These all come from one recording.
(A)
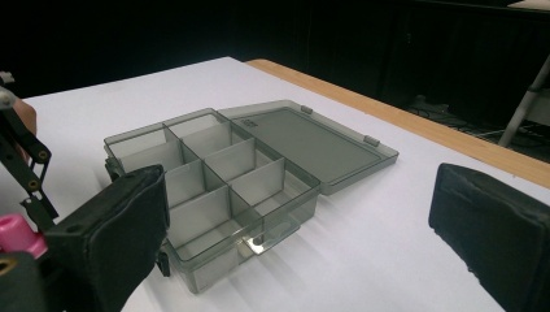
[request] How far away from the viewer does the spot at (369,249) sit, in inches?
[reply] 9.4 inches
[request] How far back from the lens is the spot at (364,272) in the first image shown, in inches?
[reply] 8.7 inches
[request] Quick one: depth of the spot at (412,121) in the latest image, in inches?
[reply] 18.2 inches
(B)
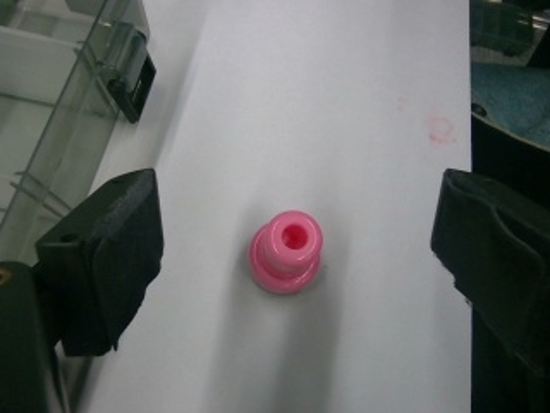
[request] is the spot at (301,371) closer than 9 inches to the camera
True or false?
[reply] true
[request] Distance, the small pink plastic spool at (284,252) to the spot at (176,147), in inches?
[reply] 3.0 inches
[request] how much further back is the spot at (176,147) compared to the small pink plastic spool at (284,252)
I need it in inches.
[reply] 1.9 inches
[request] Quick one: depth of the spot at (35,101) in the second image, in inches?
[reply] 6.2 inches
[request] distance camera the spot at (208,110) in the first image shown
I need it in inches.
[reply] 14.3 inches
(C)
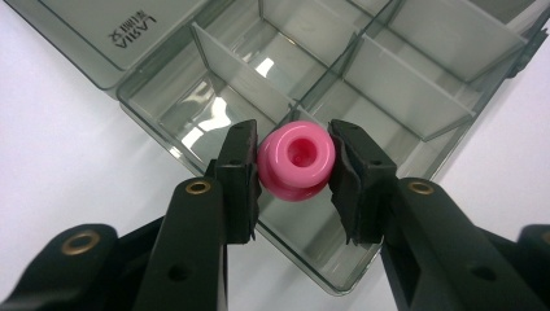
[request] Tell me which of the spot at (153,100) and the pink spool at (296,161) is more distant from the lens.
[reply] the spot at (153,100)
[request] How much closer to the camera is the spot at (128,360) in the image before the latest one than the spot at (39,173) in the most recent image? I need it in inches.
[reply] 1.0 inches
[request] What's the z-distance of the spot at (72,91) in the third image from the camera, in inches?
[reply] 6.5 inches
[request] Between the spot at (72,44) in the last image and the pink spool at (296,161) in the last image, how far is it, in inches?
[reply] 5.8 inches
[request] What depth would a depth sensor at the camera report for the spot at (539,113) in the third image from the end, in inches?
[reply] 50.0 inches
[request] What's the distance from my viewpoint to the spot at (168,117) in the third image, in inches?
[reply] 6.3 inches
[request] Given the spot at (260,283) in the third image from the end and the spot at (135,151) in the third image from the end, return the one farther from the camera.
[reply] the spot at (135,151) in the third image from the end
